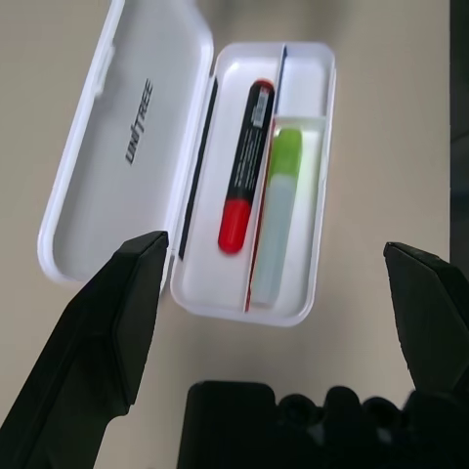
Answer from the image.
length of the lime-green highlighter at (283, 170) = 0.113 m.
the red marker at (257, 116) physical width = 0.017 m.
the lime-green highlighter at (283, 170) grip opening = 0.017 m.
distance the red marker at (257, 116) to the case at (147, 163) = 0.082 m.
